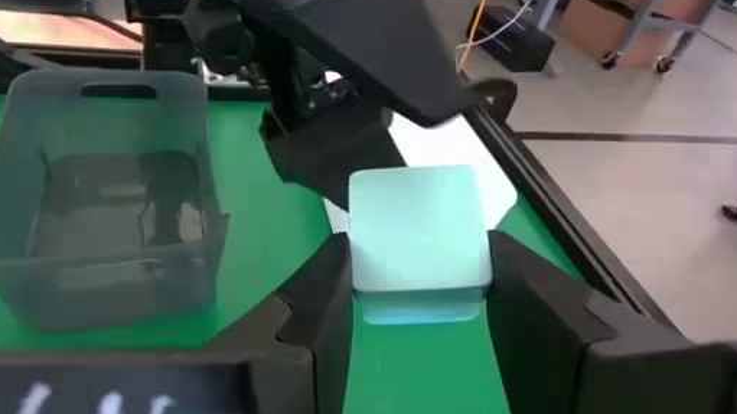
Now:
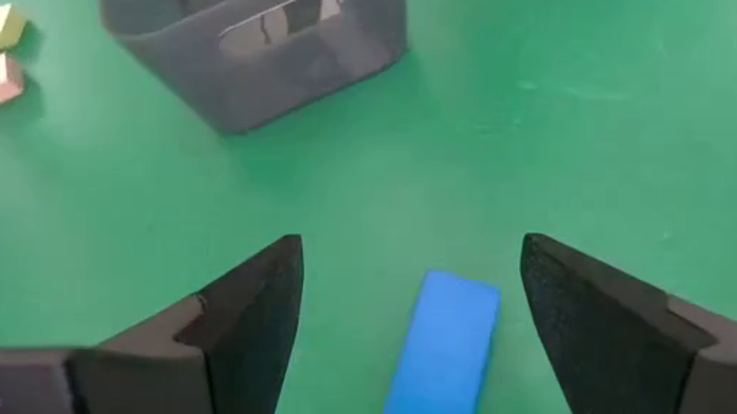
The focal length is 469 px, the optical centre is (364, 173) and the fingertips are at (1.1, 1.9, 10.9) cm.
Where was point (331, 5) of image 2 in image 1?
[157, 271]
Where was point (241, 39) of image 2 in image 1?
[73, 278]
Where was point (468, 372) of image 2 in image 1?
out of view
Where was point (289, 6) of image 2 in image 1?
[122, 265]
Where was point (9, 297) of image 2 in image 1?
out of view
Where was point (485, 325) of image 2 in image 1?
out of view
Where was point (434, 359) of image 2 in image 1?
out of view
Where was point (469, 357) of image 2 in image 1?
out of view
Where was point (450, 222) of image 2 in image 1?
out of view
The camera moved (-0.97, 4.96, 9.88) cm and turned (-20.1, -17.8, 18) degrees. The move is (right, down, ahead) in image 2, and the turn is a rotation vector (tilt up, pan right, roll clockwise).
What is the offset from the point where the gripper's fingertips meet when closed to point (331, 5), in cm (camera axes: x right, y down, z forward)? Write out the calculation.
Match in image 1: (157, 271)
Lens distortion: small
Corrected for the turn = (157, 271) rotated by (20.1, 17.8, -18) degrees = (328, 137)
Parallax in y = 137 - 5 = 132 px
Pixels from centre = 137 - 173 = -36 px
Depth = (focal length · move down - pixels from centre · move ahead) / parallax = (469 · 4.96 - (-36) · 9.88) / 132 = (2326.24 - (-355.68)) / 132 = 2681.92 / 132 = 20.3 cm
Right of the camera = (x - centre x) · depth / focal length = (331 - 364) · 20.3 / 469 = -1.4 cm
Down from the camera = (y - centre y) · depth / focal length = (5 - 173) · 20.3 / 469 = -7.3 cm
Offset = (right, down, depth) - fingertips = (-1.4, -7.3, 20.3) - (1.1, 1.9, 10.9) = (-2.5, -9.2, 9.4) cm
Would closing now pinch that exact spot? no
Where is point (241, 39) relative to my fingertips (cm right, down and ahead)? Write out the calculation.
Match in image 1: (73, 278)
Lens distortion: small
Corrected for the turn = (73, 278) rotated by (20.1, 17.8, -18) degrees = (267, 162)
Parallax in y = 162 - 39 = 123 px
Pixels from centre = 162 - 173 = -11 px
Depth = (focal length · move down - pixels from centre · move ahead) / parallax = (469 · 4.96 - (-11) · 9.88) / 123 = (2326.24 - (-108.68)) / 123 = 2434.92 / 123 = 19.8 cm
Right of the camera = (x - centre x) · depth / focal length = (241 - 364) · 19.8 / 469 = -5.2 cm
Down from the camera = (y - centre y) · depth / focal length = (39 - 173) · 19.8 / 469 = -5.7 cm
Offset = (right, down, depth) - fingertips = (-5.2, -5.7, 19.8) - (1.1, 1.9, 10.9) = (-6.3, -7.6, 8.9) cm
Would closing now pinch that exact spot? no
